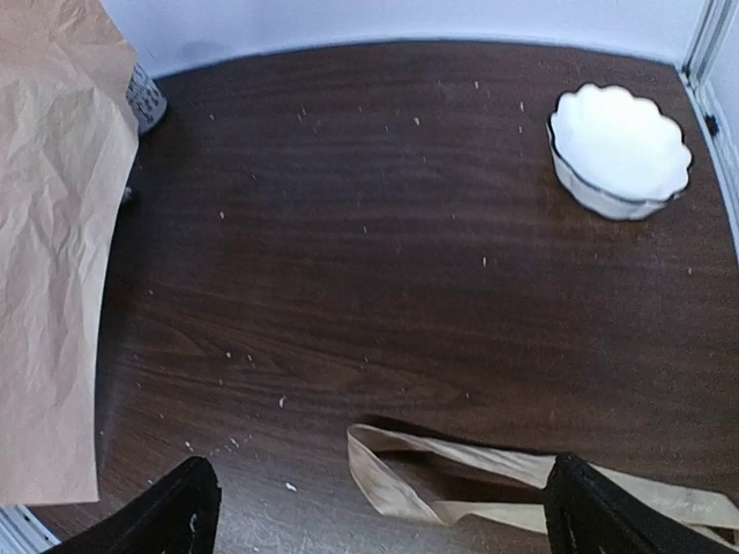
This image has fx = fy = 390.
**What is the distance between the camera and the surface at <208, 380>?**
about 31.2 cm

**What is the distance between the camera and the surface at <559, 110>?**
about 30.3 cm

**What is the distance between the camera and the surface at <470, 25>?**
about 43.7 cm

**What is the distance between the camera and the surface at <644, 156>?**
about 30.1 cm

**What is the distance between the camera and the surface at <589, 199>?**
about 28.8 cm

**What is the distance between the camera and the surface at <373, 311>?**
about 30.8 cm

